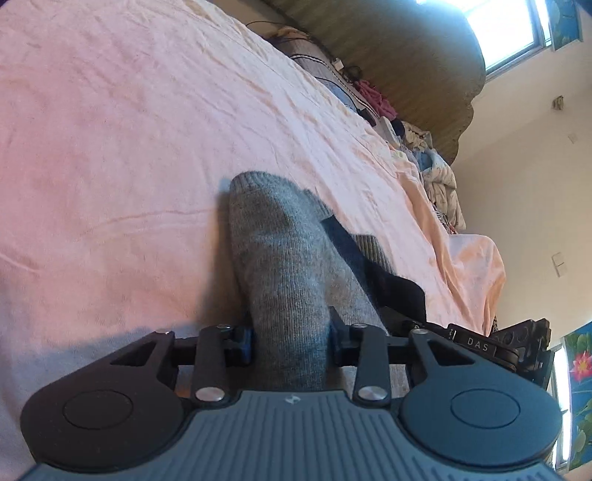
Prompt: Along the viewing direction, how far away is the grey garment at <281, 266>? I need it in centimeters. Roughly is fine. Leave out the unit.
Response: 13

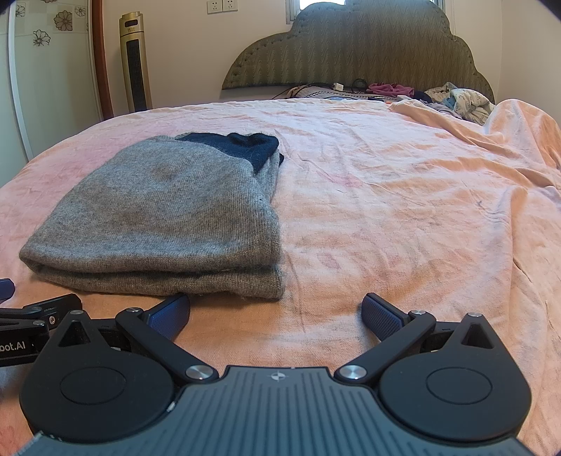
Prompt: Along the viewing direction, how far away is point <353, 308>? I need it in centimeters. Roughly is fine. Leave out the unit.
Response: 14

